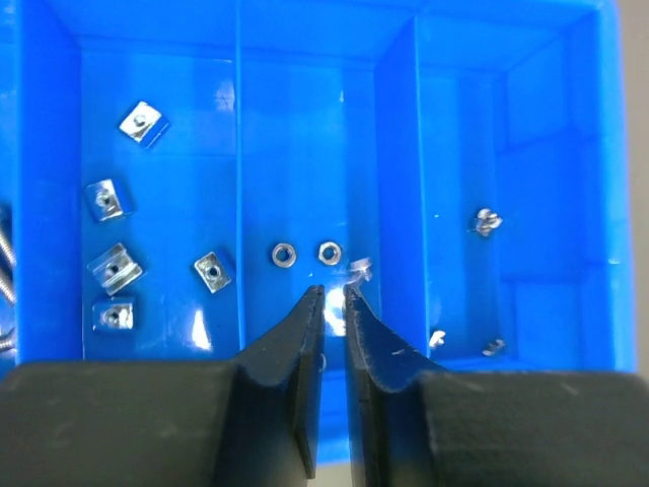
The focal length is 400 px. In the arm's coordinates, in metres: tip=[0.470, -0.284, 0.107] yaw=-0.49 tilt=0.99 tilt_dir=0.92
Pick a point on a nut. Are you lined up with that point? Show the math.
Nut: at (330, 254)
Where the gripper would land if lowered vertically: (300, 291)
Offset right in the image ≈ 0.017 m
Offset up in the image ≈ 0.021 m
Image right, in the arm's axes = (cos(yaw), sin(yaw)) = (cos(-0.49), sin(-0.49)) = (0.882, -0.471)
Image up, in the arm's axes = (-sin(yaw), cos(yaw)) = (0.471, 0.882)
Move = offset right × image right + offset up × image up = 0.017 × (0.882, -0.471) + 0.021 × (0.471, 0.882) = (0.025, 0.011) m
Goal = tip + move = (0.470, -0.284) + (0.025, 0.011) = (0.495, -0.273) m
Distance to move = √(0.025² + 0.011²) = 0.027 m
Lined up (within 0.02 m)? 0.027 ≥ 0.02, so no
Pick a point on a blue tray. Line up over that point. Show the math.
Blue tray: at (361, 126)
Where the gripper would land if lowered vertically: (300, 291)
Offset right in the image ≈ 0.034 m
Offset up in the image ≈ 0.098 m
Image right, in the arm's axes = (cos(yaw), sin(yaw)) = (cos(-0.49), sin(-0.49)) = (0.882, -0.471)
Image up, in the arm's axes = (-sin(yaw), cos(yaw)) = (0.471, 0.882)
Move = offset right × image right + offset up × image up = 0.034 × (0.882, -0.471) + 0.098 × (0.471, 0.882) = (0.076, 0.070) m
Goal = tip + move = (0.470, -0.284) + (0.076, 0.070) = (0.546, -0.214) m
Distance to move = √(0.076² + 0.070²) = 0.103 m
Lined up before the move (within 0.02 m)? 0.103 ≥ 0.02, so no
